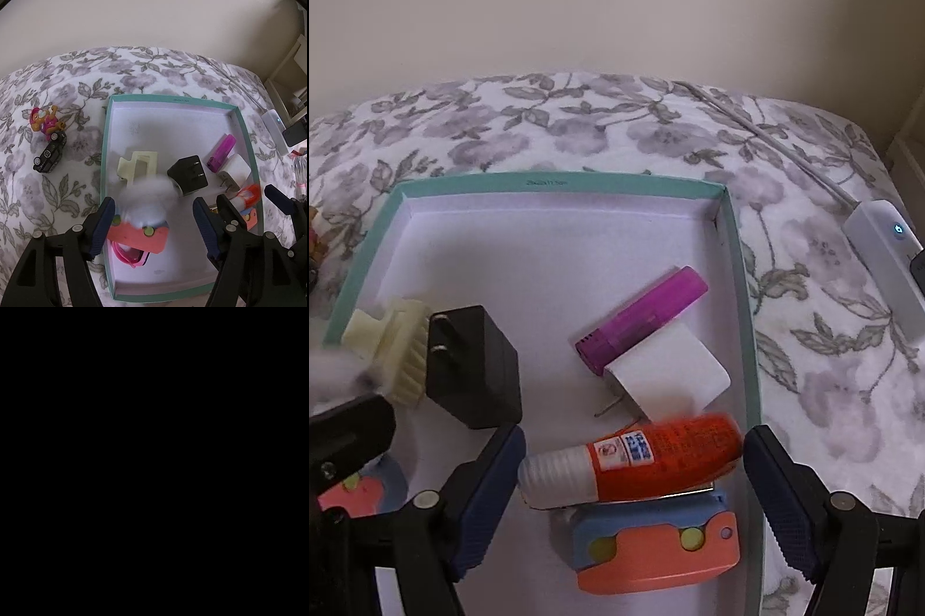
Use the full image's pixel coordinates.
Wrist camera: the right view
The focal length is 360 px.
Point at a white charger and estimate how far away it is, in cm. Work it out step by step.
Location: (671, 376)
Endpoints: (636, 405), (705, 345)
Span in pixels = √((705 − 636)² + (405 − 345)²) = 91 px
Real span ≈ 4.2 cm
Distance from the camera = focal length × real span / span in pixels = 360 × 4.2 / 91 = 16.6 cm
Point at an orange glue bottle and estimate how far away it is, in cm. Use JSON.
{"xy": [636, 456], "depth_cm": 11.0}
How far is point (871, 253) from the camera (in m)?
0.224
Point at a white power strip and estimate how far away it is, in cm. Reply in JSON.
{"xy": [898, 269], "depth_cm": 20.2}
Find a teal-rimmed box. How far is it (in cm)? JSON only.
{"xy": [747, 329], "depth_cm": 17.2}
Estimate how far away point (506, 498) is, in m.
0.096
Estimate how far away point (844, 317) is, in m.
0.210
